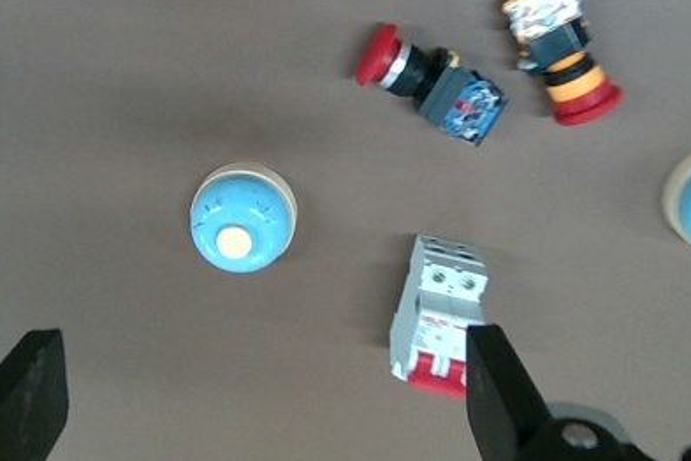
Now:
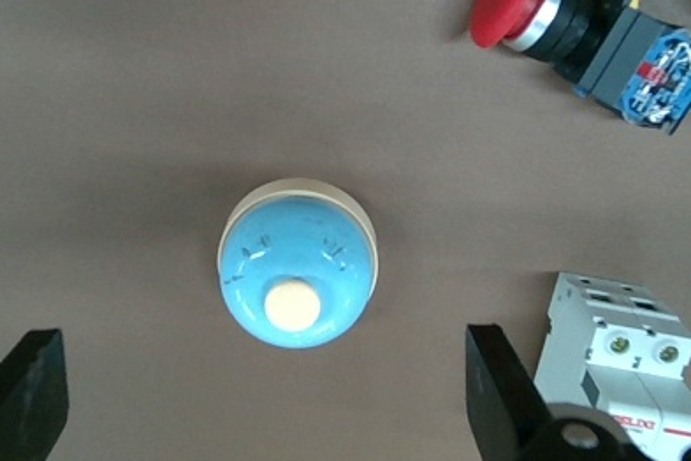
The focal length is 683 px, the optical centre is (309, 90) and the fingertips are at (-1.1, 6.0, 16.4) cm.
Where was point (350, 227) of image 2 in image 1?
[275, 195]
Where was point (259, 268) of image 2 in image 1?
[215, 218]
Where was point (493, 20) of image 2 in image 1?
[366, 68]
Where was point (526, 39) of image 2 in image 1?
[386, 82]
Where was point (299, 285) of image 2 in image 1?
[239, 230]
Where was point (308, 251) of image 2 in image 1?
[246, 209]
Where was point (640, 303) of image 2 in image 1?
[463, 254]
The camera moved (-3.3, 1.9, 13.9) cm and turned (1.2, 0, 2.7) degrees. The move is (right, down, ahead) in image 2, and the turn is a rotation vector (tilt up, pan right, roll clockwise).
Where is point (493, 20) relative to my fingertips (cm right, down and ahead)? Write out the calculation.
Match in image 1: (366, 68)
Lens distortion: small
Corrected for the turn = (366, 68) rotated by (-1.2, 0, -2.7) degrees = (365, 80)
Shift in x = 365 - 493 = -128 px
Pixels from centre = 365 - 309 = 56 px
Depth = (focal length × move right - pixels from centre × move ahead) / shift = (683 × (-3.3) - 56 × 13.9) / (-128) = (-2253.9 - 778.4) / (-128) = -3032.3 / (-128) = 23.7 cm
Right of the camera = (x - centre x) × depth / focal length = (493 - 309) × 23.7 / 683 = 6.4 cm
Down from the camera = (y - centre y) × depth / focal length = (20 - 90) × 23.7 / 683 = -2.4 cm
From the fingertips = (right, down, depth) - fingertips = (6.4, -2.4, 23.7) - (-1.1, 6.0, 16.4) = (7.5, -8.4, 7.3) cm
Between the fingers? no
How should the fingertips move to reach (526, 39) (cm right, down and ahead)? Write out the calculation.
Match in image 1: (386, 82)
Lens distortion: small
Corrected for the turn = (386, 82) rotated by (-1.2, 0, -2.7) degrees = (386, 93)
Shift in x = 386 - 526 = -140 px
Pixels from centre = 386 - 309 = 77 px
Depth = (focal length × move right - pixels from centre × move ahead) / shift = (683 × (-3.3) - 77 × 13.9) / (-140) = (-2253.9 - 1070.3) / (-140) = -3324.2 / (-140) = 23.7 cm
Right of the camera = (x - centre x) × depth / focal length = (526 - 309) × 23.7 / 683 = 7.5 cm
Down from the camera = (y - centre y) × depth / focal length = (39 - 90) × 23.7 / 683 = -1.8 cm
From the fingertips = (right, down, depth) - fingertips = (7.5, -1.8, 23.7) - (-1.1, 6.0, 16.4) = (8.6, -7.8, 7.3) cm
Between the fingers? no
